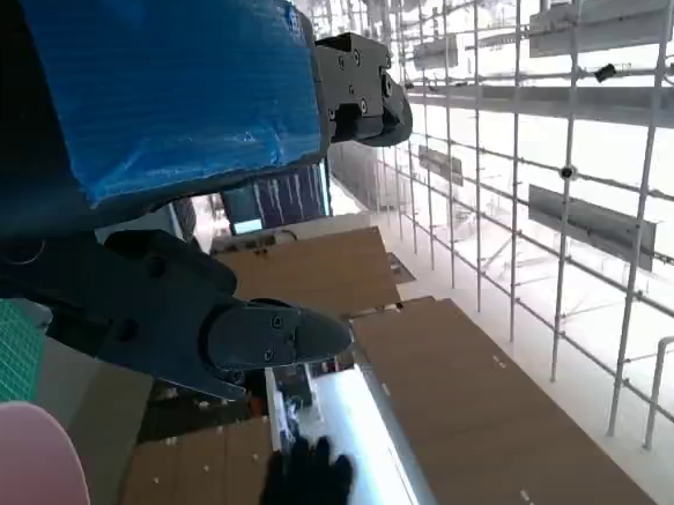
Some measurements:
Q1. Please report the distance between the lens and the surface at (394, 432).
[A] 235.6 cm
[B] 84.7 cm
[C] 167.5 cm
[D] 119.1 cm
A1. A

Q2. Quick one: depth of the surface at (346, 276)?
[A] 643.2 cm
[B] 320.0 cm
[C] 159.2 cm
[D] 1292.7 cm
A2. B

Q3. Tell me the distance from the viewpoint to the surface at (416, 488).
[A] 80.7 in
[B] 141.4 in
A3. A

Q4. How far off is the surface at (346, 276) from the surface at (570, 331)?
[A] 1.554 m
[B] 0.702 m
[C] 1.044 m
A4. A

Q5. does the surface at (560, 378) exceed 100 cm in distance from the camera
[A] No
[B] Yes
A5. B

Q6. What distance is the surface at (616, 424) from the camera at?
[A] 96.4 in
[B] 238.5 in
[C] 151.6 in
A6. A

